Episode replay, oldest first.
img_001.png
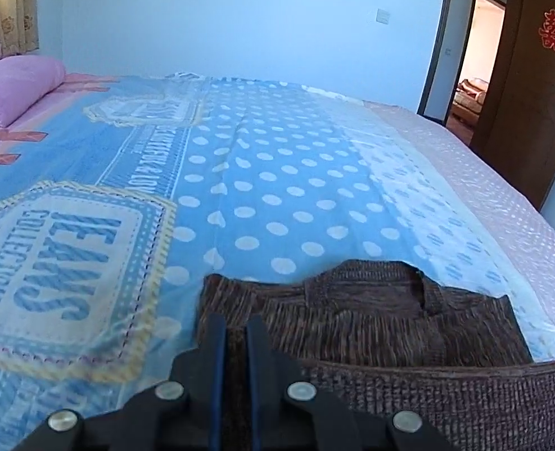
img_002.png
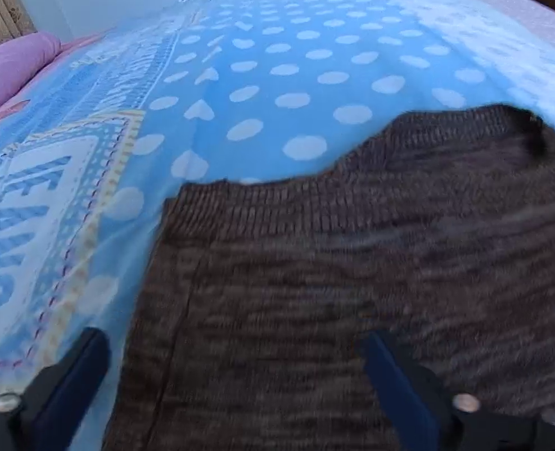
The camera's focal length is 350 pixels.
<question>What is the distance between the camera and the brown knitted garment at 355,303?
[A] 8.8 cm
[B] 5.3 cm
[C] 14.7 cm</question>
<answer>C</answer>
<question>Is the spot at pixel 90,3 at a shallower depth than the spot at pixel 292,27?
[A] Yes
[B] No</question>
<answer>B</answer>
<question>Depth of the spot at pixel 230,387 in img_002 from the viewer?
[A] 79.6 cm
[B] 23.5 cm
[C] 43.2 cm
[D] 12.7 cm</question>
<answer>D</answer>
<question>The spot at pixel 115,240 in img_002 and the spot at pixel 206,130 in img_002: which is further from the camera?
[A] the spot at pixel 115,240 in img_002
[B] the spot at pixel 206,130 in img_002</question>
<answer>B</answer>
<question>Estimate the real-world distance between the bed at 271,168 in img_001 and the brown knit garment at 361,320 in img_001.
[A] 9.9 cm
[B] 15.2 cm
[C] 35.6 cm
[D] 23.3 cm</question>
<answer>C</answer>
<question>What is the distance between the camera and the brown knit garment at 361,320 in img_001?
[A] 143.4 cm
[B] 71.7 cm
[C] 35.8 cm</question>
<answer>C</answer>
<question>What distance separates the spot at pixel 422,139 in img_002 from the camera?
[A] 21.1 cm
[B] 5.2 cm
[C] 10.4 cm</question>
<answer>A</answer>
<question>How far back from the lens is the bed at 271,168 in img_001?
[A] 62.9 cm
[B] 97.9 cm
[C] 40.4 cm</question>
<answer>A</answer>
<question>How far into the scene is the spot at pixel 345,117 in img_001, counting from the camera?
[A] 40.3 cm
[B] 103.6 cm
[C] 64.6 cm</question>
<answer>B</answer>
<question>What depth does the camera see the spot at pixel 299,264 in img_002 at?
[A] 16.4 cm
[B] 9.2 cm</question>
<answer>A</answer>
